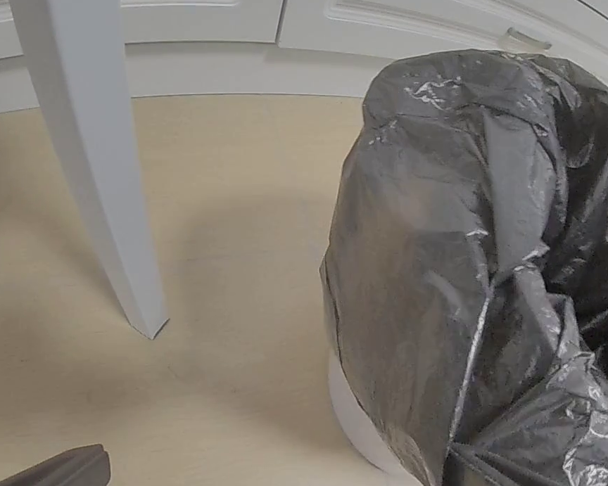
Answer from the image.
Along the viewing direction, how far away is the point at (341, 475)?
Around 26.2 cm.
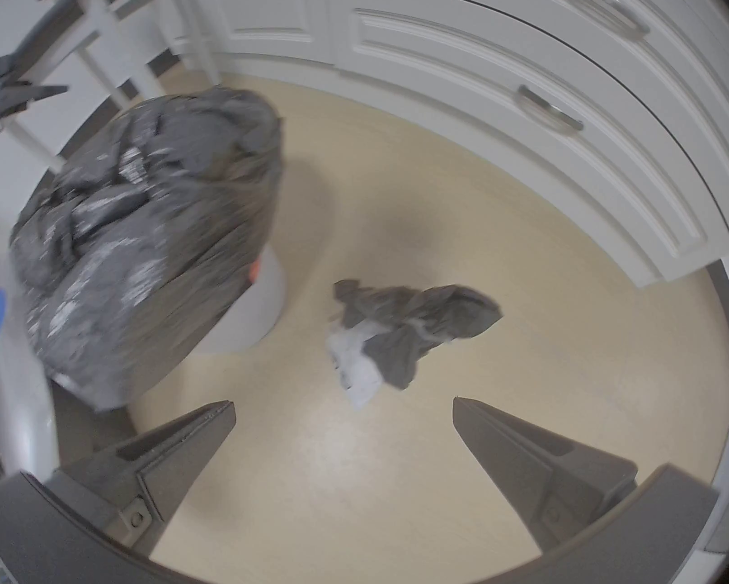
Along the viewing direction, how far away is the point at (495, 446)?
Around 6.5 cm.
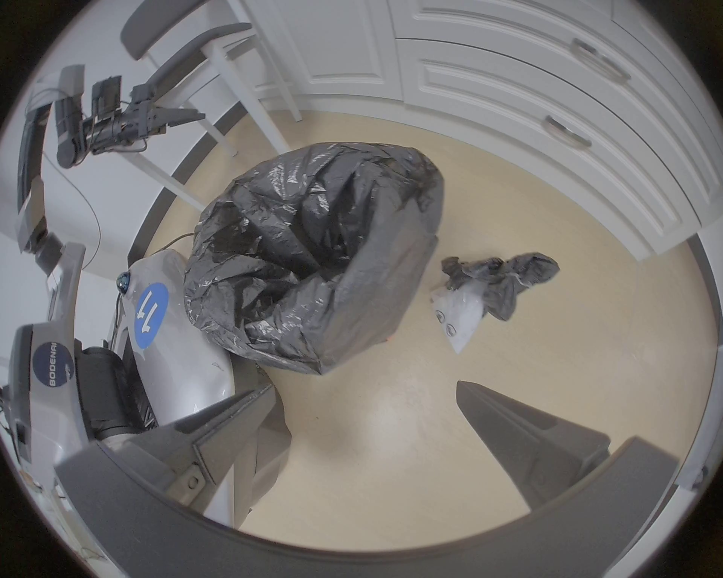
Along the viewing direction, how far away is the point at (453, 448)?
Around 28.4 cm.
